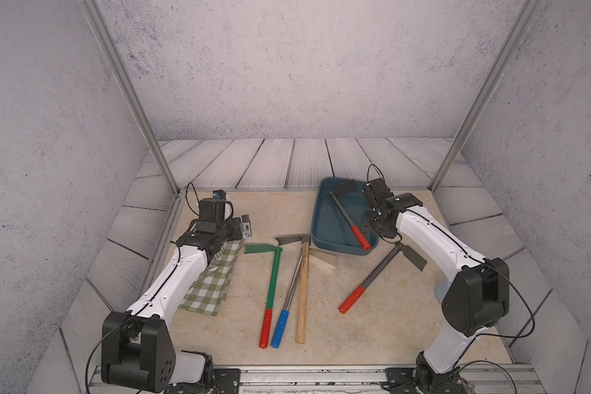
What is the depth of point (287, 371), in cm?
78.0
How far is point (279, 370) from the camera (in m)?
0.78
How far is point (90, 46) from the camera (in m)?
0.76
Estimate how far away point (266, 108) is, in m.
0.98
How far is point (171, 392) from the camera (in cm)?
73.3
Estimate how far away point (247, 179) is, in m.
1.24
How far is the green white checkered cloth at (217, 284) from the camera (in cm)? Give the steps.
True size ≈ 23.6 cm
Opposite edges: (195, 313), (239, 255)
Size in pixels = √((239 - 195)² + (313 - 255)²) = 73 px
Focal length ≈ 270 px
Distance = focal length · true size / size in pixels = 270 · 23.6 / 73 = 87.3 cm
